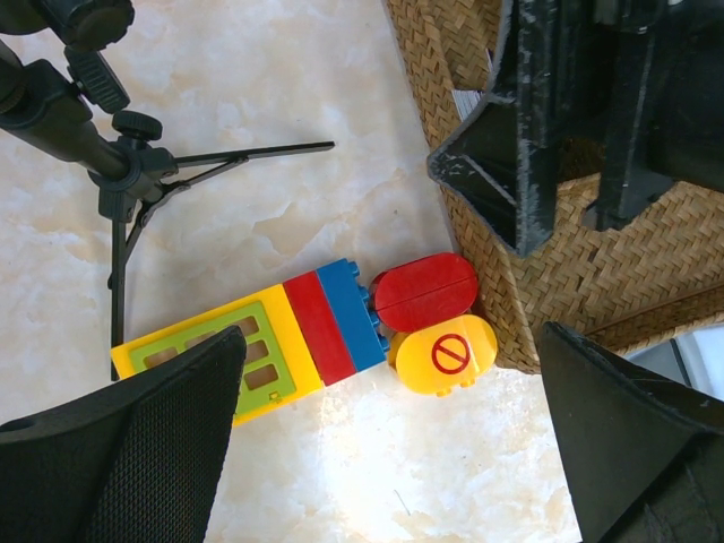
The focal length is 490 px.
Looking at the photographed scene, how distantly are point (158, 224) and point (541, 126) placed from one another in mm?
233

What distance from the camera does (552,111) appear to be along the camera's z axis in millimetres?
148

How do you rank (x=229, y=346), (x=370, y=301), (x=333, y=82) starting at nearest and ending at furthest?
(x=229, y=346) < (x=370, y=301) < (x=333, y=82)

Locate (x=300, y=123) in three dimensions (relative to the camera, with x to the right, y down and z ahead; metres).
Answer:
(-0.038, -0.093, 0.311)

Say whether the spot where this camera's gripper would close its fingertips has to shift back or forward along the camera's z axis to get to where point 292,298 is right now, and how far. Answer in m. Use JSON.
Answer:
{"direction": "forward", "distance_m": 0.126}

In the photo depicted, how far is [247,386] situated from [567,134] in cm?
20.2

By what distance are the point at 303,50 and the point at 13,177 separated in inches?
7.30

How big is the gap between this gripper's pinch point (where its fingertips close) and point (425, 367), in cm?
14.2

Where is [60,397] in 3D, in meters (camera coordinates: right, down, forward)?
(-0.172, 0.072, 0.289)

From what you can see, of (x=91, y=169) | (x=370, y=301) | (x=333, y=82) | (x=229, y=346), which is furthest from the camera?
(x=333, y=82)

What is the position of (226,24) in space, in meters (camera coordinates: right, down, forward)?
(-0.084, -0.154, 0.308)

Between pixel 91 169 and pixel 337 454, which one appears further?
pixel 337 454

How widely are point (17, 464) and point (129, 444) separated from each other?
0.082 feet

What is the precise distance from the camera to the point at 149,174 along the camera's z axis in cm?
23.1

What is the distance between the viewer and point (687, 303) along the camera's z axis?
32.3cm

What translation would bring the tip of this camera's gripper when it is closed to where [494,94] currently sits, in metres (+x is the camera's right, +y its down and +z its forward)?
(0.035, -0.080, 0.016)

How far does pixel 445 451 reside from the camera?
314 mm

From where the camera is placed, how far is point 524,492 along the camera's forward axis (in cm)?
32.0

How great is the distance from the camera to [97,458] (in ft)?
0.253

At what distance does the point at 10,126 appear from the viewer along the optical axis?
0.139 m

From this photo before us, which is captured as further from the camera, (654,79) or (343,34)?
(343,34)

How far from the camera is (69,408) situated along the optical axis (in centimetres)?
8.8

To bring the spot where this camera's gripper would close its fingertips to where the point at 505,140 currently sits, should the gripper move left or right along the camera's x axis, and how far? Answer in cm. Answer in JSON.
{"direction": "right", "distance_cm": 4.5}

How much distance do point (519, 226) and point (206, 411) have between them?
12.5cm

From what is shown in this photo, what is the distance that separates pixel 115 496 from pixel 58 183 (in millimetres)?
266

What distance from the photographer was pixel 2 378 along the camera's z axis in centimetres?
28.6

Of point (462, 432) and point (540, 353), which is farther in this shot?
point (462, 432)
